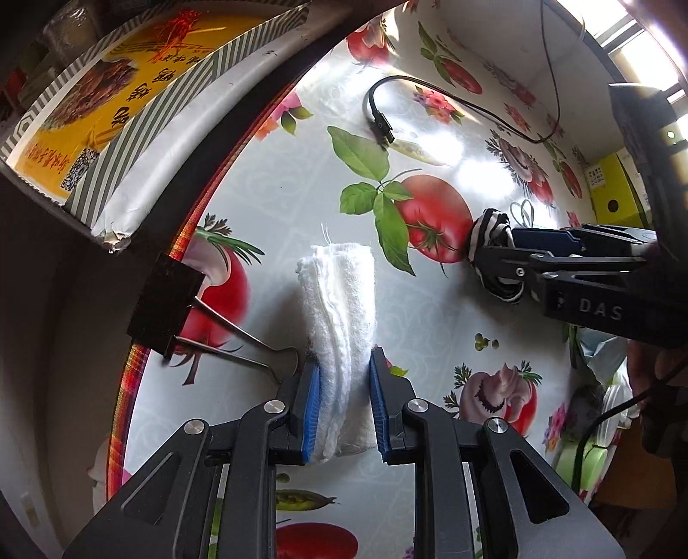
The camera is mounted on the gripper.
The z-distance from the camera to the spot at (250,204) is 139 mm.
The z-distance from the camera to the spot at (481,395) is 159 mm.
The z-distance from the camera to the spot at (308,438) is 72 mm.
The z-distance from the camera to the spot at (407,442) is 68 mm.
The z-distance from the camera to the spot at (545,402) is 178 mm.
